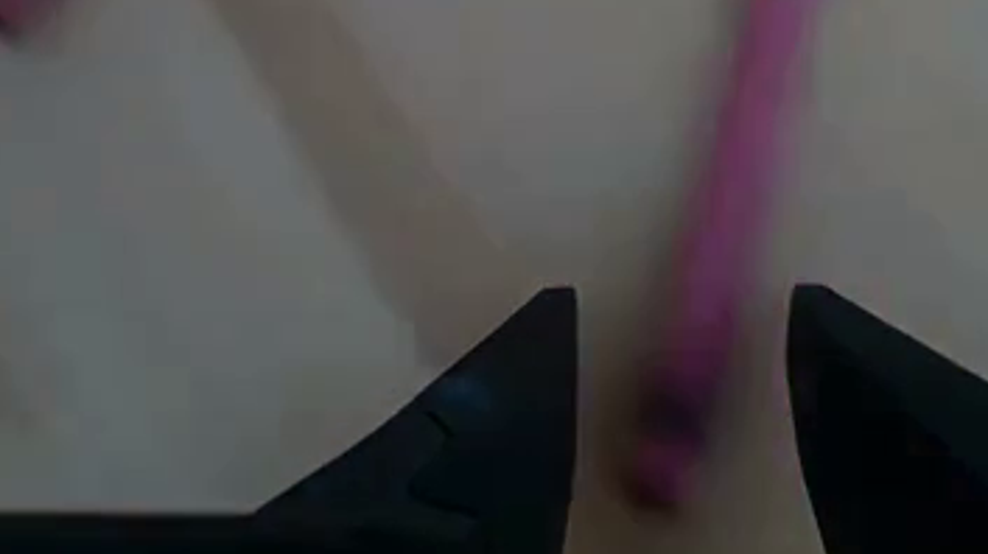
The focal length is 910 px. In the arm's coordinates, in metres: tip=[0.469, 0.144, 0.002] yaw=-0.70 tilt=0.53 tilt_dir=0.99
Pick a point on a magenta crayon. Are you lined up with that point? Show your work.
Magenta crayon: pixel (720, 242)
Spot straight below the gripper: (691, 311)
Error right in the picture ≈ 0.004 m
Error up in the picture ≈ 0.009 m
Picture right, in the arm's axes = (cos(yaw), sin(yaw)) = (cos(-0.70), sin(-0.70)) = (0.765, -0.644)
Picture up, in the arm's axes = (-sin(yaw), cos(yaw)) = (0.644, 0.765)
Move = error right * picture right + error up * picture up = 0.004 * (0.765, -0.644) + 0.009 * (0.644, 0.765) = (0.009, 0.004) m
New position = tip + move = (0.469, 0.144) + (0.009, 0.004) = (0.478, 0.148) m
Length of the move = sqrt(0.009^2 + 0.004^2) = 0.010 m
Lined up (within 0.02 m)? 0.010 < 0.02, so yes
